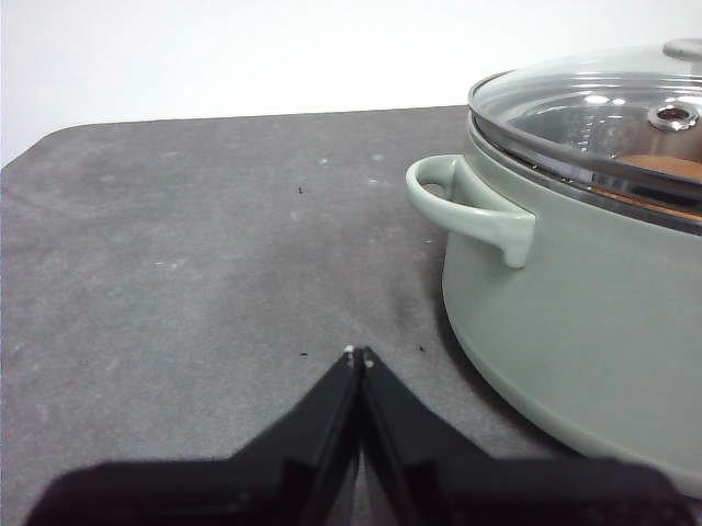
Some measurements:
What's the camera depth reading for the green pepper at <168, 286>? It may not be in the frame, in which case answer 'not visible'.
not visible
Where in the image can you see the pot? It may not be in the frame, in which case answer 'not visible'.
<580, 318>
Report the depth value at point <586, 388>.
Maybe 20.6 cm.
